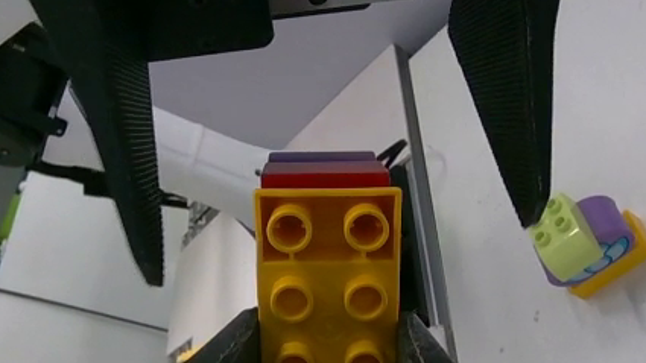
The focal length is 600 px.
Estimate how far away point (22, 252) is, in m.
2.240
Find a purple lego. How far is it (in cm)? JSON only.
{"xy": [608, 227], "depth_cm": 38.0}
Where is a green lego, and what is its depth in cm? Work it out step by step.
Pixel: (564, 242)
Endpoints: (537, 252), (586, 223)
Apparent span = sqrt((586 - 537)^2 + (252 - 223)^2) = 57 px
Actual span: about 3.4 cm
Depth = focal length * actual span / apparent span = 600 * 3.4 / 57 = 35.8 cm
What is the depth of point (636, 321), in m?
0.397
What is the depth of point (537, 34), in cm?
13.0
